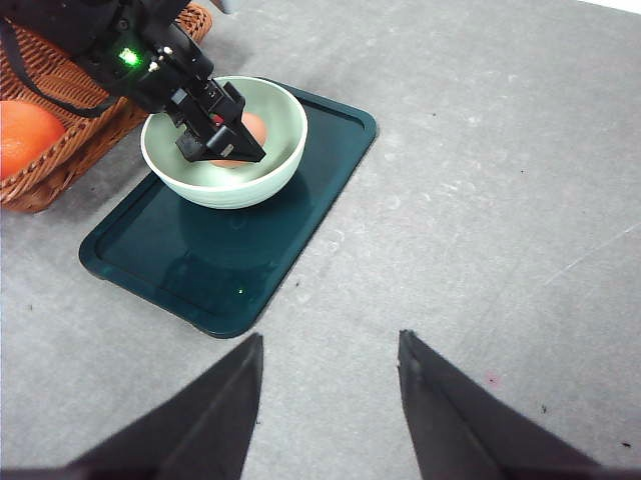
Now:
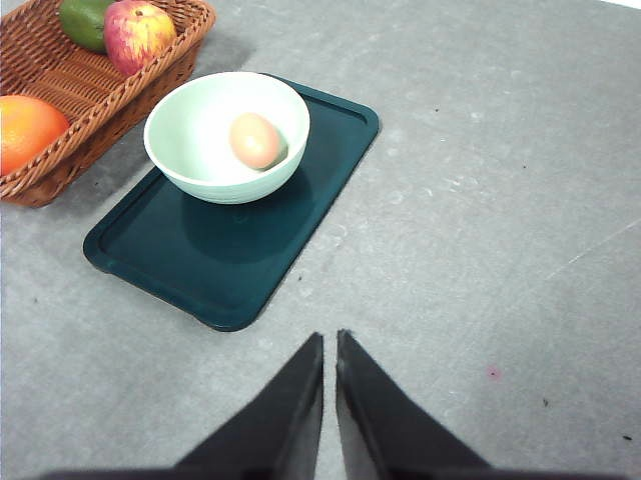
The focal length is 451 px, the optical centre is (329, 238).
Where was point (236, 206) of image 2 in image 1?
[234, 211]
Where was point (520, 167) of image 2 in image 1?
[517, 172]
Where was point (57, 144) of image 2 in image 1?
[52, 150]
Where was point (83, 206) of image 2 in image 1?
[79, 212]
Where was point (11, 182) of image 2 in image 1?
[6, 188]
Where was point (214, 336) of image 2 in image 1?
[211, 343]
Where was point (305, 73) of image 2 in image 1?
[303, 77]
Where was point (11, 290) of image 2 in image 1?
[5, 297]
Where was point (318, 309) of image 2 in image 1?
[316, 315]
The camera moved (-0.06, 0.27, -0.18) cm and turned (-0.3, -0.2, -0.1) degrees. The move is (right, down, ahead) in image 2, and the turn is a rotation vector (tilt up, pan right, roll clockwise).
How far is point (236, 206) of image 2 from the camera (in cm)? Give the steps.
Match in image 1: (234, 211)
Lens distortion: small
Without the rotation = (234, 211) rotated by (0.3, 0.2, 0.1) degrees = (236, 208)
Shift in y = 208 − 206 = 2 px, too small to triangulate
Depth by eye ≈ 40.1 cm
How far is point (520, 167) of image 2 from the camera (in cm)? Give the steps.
Match in image 1: (517, 172)
Lens distortion: small
Without the rotation = (517, 172) rotated by (0.3, 0.2, 0.1) degrees = (519, 170)
Shift in y = 170 − 167 = 3 px, too small to triangulate
Depth by eye ≈ 42.8 cm
